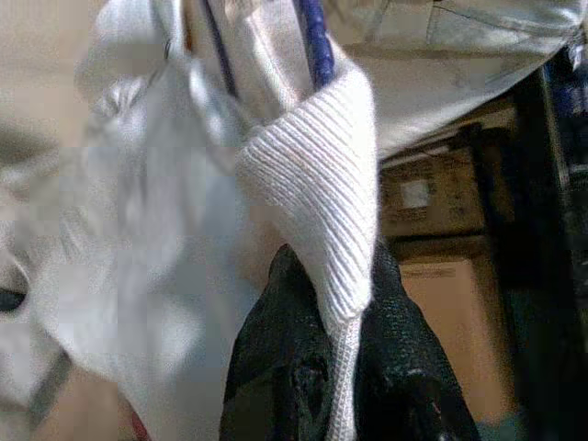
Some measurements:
depth from camera for the cloth at pixel <342, 152>

2.3 inches

Which sits closer to the camera, the spot at <574, 77> or the spot at <333, 75>, in this frame?

The spot at <333, 75>

Please report the distance between the lens and the spot at <316, 17>.

2.9 inches

Camera distance of the spot at <266, 175>?

2.4 inches

